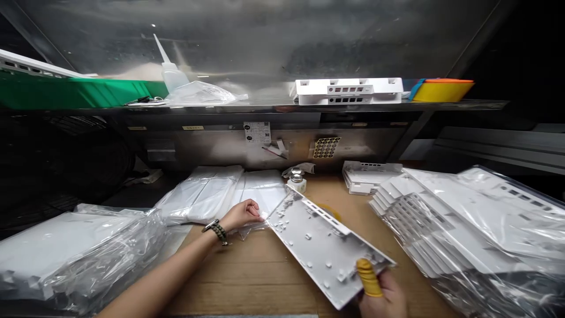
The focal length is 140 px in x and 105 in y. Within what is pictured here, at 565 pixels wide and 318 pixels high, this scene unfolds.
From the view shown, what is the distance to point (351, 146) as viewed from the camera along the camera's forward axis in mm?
579

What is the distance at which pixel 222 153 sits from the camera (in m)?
0.669

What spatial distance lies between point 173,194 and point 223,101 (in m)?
0.426

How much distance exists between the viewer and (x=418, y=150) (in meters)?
0.663

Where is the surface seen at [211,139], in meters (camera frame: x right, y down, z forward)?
(-0.347, -0.135, 0.695)

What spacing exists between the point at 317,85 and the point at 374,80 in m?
0.124

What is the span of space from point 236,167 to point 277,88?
0.445 metres

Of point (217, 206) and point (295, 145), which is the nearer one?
point (217, 206)

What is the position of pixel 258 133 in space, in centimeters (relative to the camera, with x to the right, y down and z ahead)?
(-8.1, -13.5, 51.8)

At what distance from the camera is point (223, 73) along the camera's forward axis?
40.4 centimetres

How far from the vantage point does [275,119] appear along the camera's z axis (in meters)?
0.825

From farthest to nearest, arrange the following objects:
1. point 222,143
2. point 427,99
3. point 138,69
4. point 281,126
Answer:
point 281,126 → point 222,143 → point 138,69 → point 427,99

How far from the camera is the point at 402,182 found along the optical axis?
1.103 ft

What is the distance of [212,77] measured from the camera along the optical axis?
0.411 metres

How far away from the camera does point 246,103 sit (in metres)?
0.431

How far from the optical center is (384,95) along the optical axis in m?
0.310

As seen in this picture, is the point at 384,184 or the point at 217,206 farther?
the point at 217,206

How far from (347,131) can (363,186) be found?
27.5cm

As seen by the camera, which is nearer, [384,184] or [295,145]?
[384,184]

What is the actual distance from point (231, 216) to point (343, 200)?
37.6 cm

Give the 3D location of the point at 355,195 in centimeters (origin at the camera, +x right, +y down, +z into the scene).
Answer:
(27.8, 17.1, 51.0)

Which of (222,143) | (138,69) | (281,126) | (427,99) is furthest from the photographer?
(281,126)

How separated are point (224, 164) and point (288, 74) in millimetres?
532
